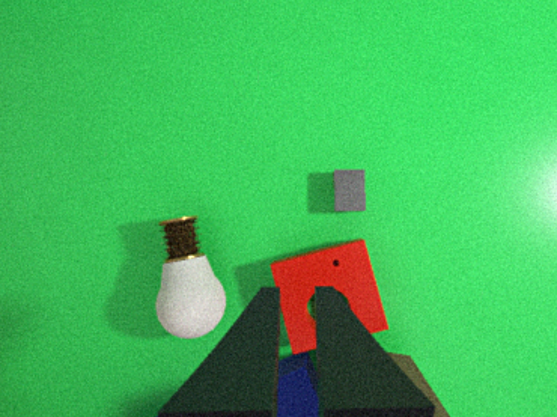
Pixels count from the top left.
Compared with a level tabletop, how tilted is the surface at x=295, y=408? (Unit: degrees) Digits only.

0

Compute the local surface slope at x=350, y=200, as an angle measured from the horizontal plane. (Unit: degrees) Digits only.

0

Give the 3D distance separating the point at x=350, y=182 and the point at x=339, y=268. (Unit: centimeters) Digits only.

5.5

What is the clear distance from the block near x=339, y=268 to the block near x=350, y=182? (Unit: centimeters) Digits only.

1.8

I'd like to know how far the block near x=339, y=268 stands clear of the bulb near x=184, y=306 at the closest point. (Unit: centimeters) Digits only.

3.3

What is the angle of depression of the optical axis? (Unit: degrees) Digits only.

84

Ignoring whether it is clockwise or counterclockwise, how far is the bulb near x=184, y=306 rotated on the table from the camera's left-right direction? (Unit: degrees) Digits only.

80

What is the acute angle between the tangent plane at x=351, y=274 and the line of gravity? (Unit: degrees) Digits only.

90

